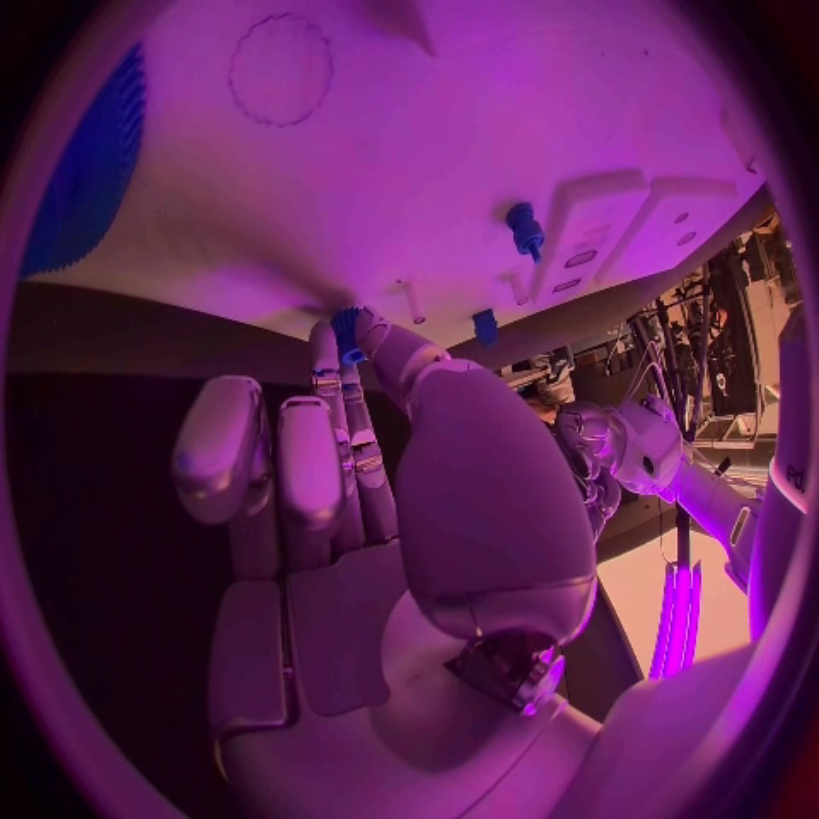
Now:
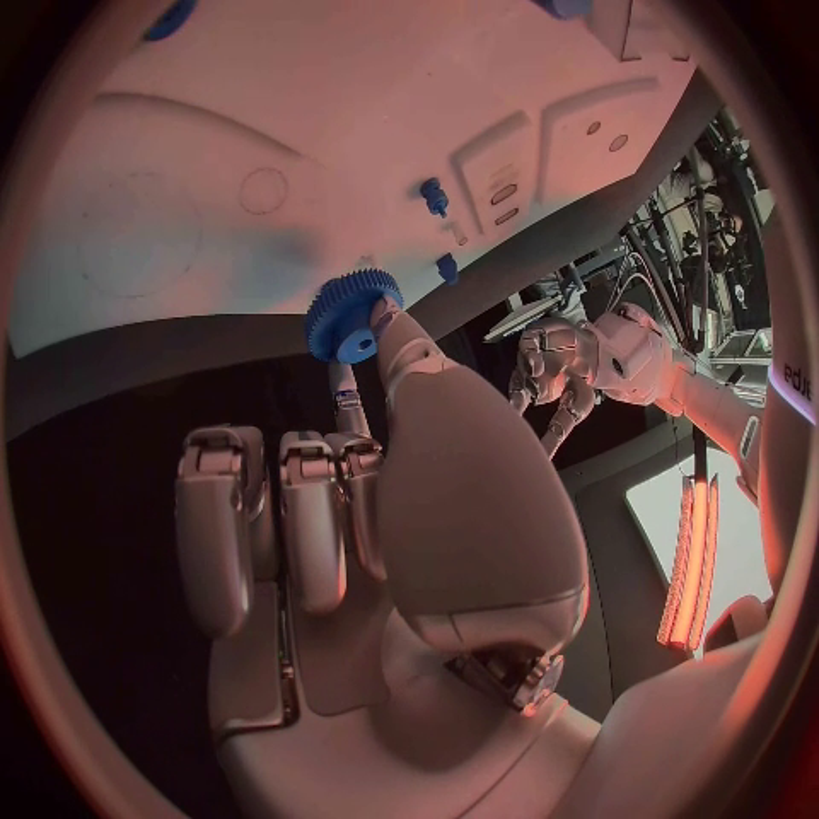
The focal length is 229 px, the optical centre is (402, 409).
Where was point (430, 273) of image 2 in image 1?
[465, 327]
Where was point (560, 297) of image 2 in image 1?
[549, 371]
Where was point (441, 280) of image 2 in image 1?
[470, 337]
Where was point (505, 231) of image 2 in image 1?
[553, 300]
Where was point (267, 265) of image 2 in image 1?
[261, 240]
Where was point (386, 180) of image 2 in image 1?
[483, 175]
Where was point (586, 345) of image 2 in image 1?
[616, 436]
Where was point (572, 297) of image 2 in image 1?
[562, 373]
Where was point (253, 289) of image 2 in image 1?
[231, 276]
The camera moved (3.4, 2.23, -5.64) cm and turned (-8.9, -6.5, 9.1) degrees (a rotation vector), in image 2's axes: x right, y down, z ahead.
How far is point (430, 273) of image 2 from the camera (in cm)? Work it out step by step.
Match in image 1: (465, 327)
Lens distortion: too large to triangulate
Estimated depth: about 24.9 cm
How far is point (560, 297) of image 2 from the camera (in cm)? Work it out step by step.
Match in image 1: (549, 371)
Lens distortion: too large to triangulate
Estimated depth: about 123.9 cm
